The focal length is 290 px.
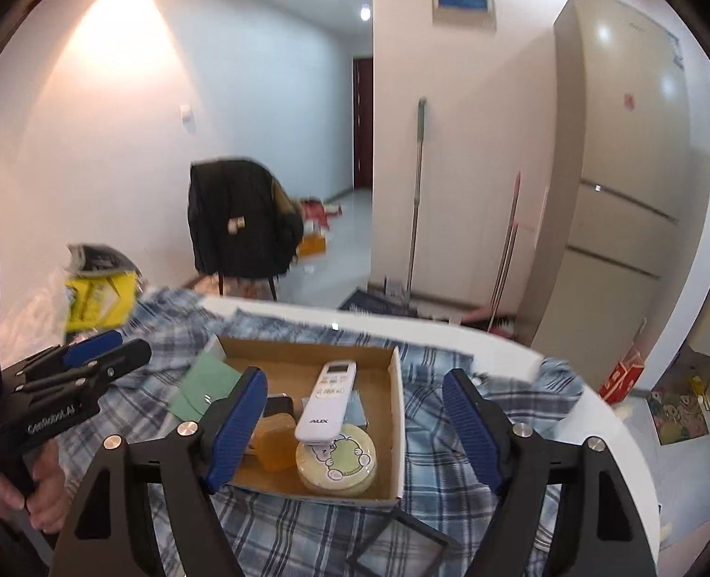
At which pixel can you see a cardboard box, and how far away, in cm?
(396, 431), 25.4 cm

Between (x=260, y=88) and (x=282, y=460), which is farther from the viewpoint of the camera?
(x=260, y=88)

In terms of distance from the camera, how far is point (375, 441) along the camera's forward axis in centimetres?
26.6

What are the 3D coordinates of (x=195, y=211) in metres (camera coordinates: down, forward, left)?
(-0.404, 1.280, 0.827)

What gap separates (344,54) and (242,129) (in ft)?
7.757

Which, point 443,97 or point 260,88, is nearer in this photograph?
point 443,97

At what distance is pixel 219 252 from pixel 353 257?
114.8cm

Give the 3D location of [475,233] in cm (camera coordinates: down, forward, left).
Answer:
(-29.1, 138.9, -63.4)

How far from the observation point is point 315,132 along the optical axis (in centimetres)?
297.9

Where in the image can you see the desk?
(599, 404)

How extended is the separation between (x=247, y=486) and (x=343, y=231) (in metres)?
2.725

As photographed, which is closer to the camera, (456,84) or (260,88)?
(456,84)

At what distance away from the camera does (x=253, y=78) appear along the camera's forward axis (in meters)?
1.864

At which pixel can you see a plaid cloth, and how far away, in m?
(451, 487), 0.217 m

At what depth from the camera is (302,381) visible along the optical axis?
0.333 meters

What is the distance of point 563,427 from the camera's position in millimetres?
253

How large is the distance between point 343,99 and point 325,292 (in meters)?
3.046

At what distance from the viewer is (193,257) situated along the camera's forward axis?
188.3 cm

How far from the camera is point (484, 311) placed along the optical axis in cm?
135.4

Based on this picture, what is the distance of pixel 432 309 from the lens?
1624mm
